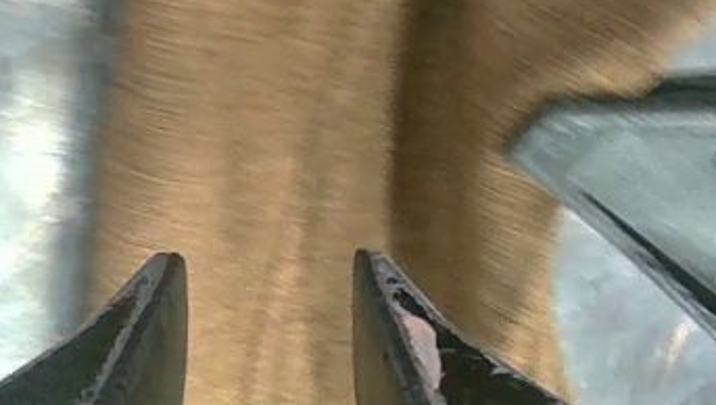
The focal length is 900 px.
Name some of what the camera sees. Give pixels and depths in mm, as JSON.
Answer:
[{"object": "cloth", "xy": [318, 11], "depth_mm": 188}]

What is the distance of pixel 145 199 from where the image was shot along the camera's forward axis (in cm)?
18.4

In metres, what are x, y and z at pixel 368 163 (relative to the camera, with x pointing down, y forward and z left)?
(-0.009, 0.219, -0.002)

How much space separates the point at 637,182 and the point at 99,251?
0.109 metres

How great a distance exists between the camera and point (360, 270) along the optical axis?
135mm

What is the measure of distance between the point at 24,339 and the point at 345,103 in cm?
8.8

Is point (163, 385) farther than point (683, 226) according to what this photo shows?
No

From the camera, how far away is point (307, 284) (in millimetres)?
220

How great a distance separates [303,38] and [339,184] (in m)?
0.041

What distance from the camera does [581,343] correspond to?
333mm

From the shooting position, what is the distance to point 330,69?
19.8cm

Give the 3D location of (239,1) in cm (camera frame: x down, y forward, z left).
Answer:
(-3.9, 17.4, 2.4)

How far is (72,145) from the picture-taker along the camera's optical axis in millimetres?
176

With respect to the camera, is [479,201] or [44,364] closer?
[44,364]

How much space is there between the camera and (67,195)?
0.593 ft

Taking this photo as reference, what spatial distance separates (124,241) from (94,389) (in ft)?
0.334

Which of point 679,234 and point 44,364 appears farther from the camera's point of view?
point 679,234

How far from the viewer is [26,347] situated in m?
0.192
